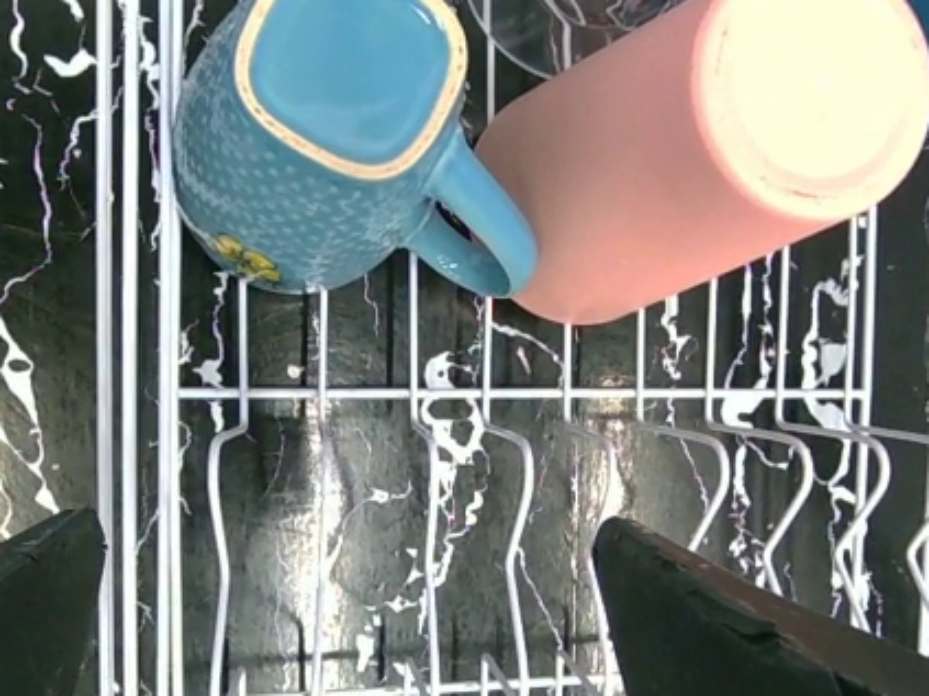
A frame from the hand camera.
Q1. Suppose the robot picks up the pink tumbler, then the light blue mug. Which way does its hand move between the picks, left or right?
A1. left

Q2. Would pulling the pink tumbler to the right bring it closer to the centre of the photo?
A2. no

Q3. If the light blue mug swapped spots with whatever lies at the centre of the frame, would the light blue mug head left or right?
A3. right

